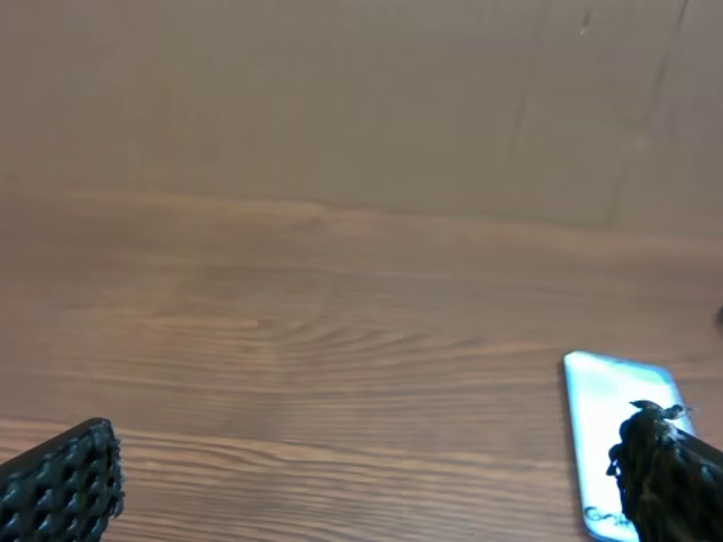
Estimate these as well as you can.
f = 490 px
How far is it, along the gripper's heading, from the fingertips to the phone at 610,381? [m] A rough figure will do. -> 0.21 meters
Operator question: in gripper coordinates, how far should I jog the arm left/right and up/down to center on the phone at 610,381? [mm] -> Right: 187 millimeters and down: 157 millimeters
